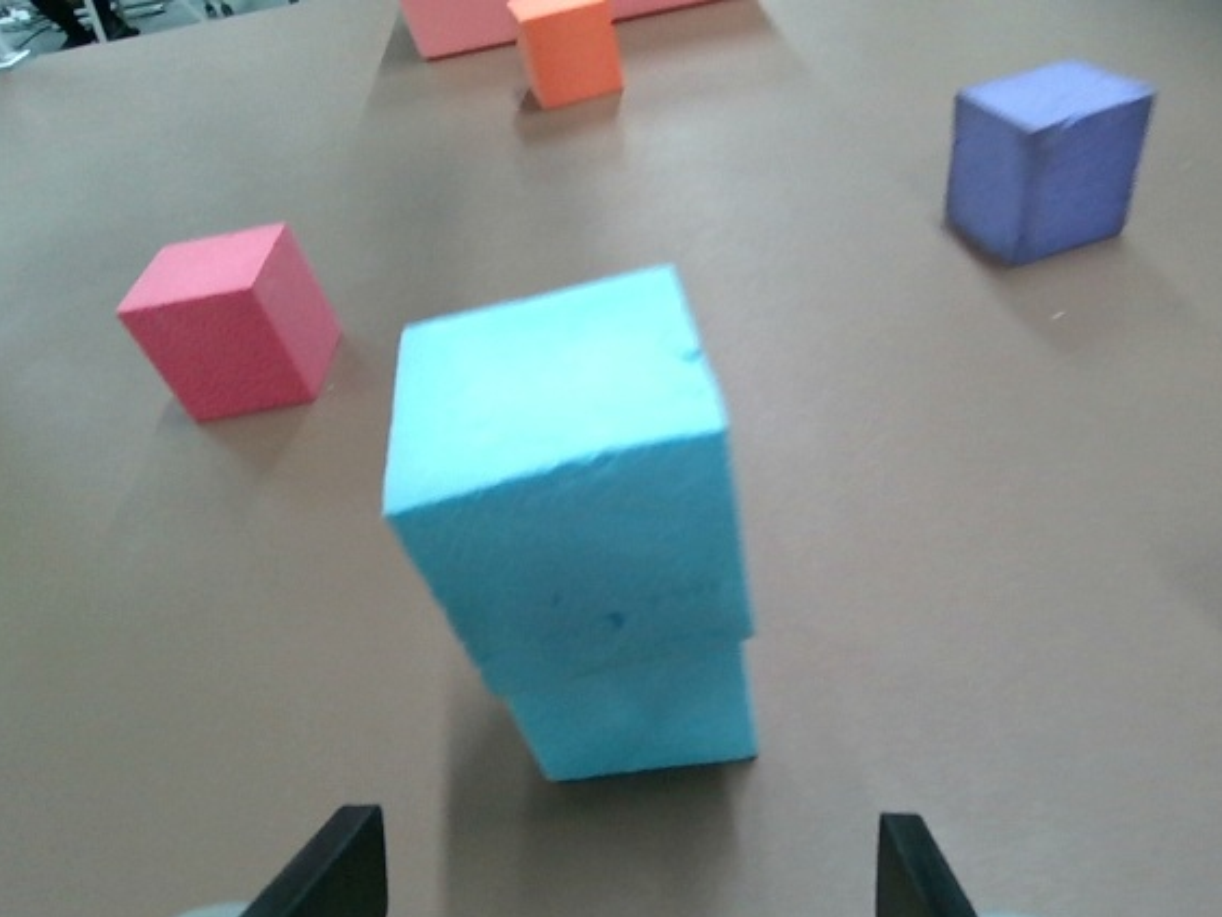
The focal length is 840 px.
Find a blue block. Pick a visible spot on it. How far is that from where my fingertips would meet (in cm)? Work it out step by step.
Where the fingertips would meet: at (639, 829), depth ≈ 16.4 cm
Blue block: at (1047, 139), depth ≈ 34.5 cm
Forward = object depth − fingertip depth = 34.5 − 16.4 = 18.1 cm
Right of the fingertips ≈ 15.7 cm
Down from the fingertips ≈ -21.9 cm
Straight-line distance = √(forward² + right² + down²) = √(18.1² + 15.7² + (-21.9)²) = 32.5 cm
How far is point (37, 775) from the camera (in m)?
0.26
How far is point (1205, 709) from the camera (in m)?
0.22
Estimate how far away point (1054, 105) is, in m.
0.35
